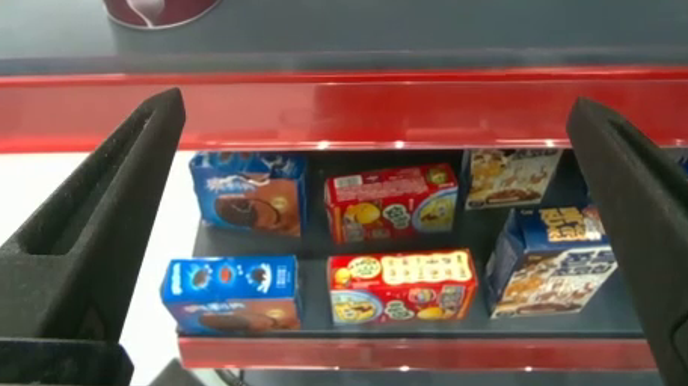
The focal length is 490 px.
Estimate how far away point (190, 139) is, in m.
0.248
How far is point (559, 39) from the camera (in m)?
0.238
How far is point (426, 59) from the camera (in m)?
0.233
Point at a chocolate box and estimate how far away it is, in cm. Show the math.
Pixel: (388, 285)
Edge pixels: (330, 291), (476, 283)
Apparent size = sqrt((476 - 330)^2 + (291 - 283)^2) = 146 px
Real size ≈ 14.1 cm
Depth = focal length * real size / apparent size = 490 * 14.1 / 146 = 47.3 cm
